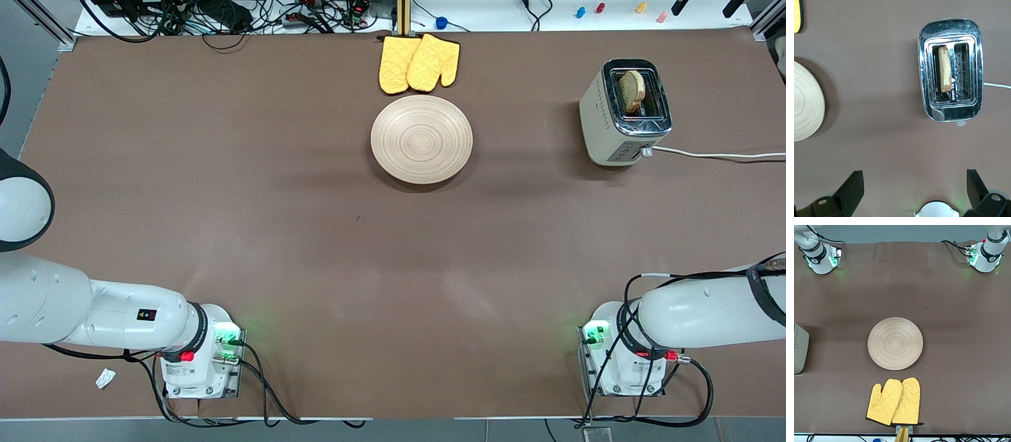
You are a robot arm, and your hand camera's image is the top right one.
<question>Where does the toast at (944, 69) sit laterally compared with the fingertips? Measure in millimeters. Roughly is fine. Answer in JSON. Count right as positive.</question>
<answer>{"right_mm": 51}</answer>
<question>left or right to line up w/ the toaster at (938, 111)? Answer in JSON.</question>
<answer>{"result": "right"}</answer>
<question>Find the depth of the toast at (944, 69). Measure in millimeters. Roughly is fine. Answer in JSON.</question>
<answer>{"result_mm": 388}</answer>
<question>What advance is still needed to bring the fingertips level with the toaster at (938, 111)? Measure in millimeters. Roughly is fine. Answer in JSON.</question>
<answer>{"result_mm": 286}</answer>
